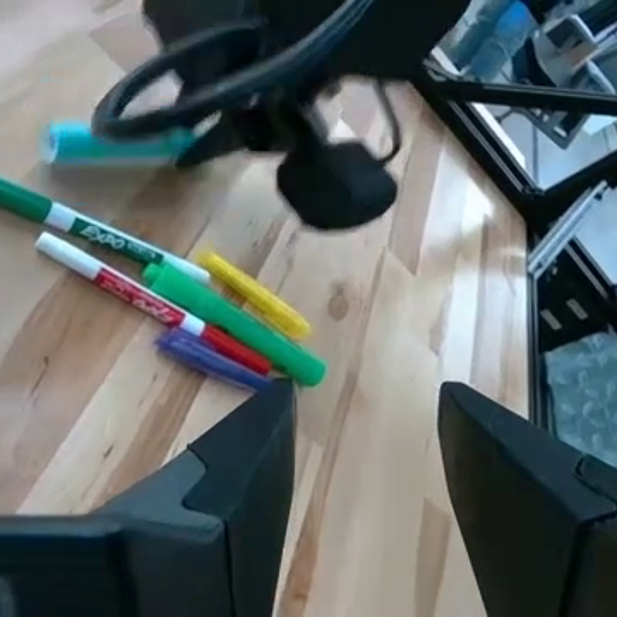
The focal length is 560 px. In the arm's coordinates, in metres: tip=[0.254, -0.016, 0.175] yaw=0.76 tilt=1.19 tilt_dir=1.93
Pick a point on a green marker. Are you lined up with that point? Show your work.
Green marker: at (28, 204)
Going straight down, the gripper lands at: (37, 574)
Error right in the picture ≈ -0.060 m
Error up in the picture ≈ 0.149 m
Picture right, in the arm's axes = (cos(yaw), sin(yaw)) = (cos(0.76), sin(0.76)) = (0.725, 0.689)
Picture up, in the arm's axes = (-sin(yaw), cos(yaw)) = (-0.689, 0.725)
Move = error right · picture right + error up · picture up = -0.060 · (0.725, 0.689) + 0.149 · (-0.689, 0.725) = (-0.146, 0.067) m
Target = tip + move = (0.254, -0.016) + (-0.146, 0.067) = (0.108, 0.051) m
Distance to move = √((-0.146)² + 0.067²) = 0.161 m
Lined up (within 0.02 m)? 0.161 ≥ 0.02, so no
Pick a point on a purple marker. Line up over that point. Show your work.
Purple marker: at (177, 341)
Going straight down, the gripper lands at: (37, 574)
Error right in the picture ≈ 0.030 m
Error up in the picture ≈ 0.115 m
Picture right, in the arm's axes = (cos(yaw), sin(yaw)) = (cos(0.76), sin(0.76)) = (0.725, 0.689)
Picture up, in the arm's axes = (-sin(yaw), cos(yaw)) = (-0.689, 0.725)
Move = error right · picture right + error up · picture up = 0.030 · (0.725, 0.689) + 0.115 · (-0.689, 0.725) = (-0.057, 0.104) m
Target = tip + move = (0.254, -0.016) + (-0.057, 0.104) = (0.197, 0.088) m
Distance to move = √((-0.057)² + 0.104²) = 0.119 m
Lined up before the move (within 0.02 m)? 0.119 ≥ 0.02, so no
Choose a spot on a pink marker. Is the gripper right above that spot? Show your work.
Pink marker: at (115, 283)
Going straight down, the gripper lands at: (37, 574)
Error right in the picture ≈ -0.010 m (measured in the arm's xy plane; from this camera angle, the point appears right of the landing spot)
Error up in the picture ≈ 0.132 m
Picture right, in the arm's axes = (cos(yaw), sin(yaw)) = (cos(0.76), sin(0.76)) = (0.725, 0.689)
Picture up, in the arm's axes = (-sin(yaw), cos(yaw)) = (-0.689, 0.725)
Move = error right · picture right + error up · picture up = -0.010 · (0.725, 0.689) + 0.132 · (-0.689, 0.725) = (-0.098, 0.089) m
Target = tip + move = (0.254, -0.016) + (-0.098, 0.089) = (0.156, 0.073) m
Distance to move = √((-0.098)² + 0.089²) = 0.132 m
Lined up (within 0.02 m)? 0.132 ≥ 0.02, so no
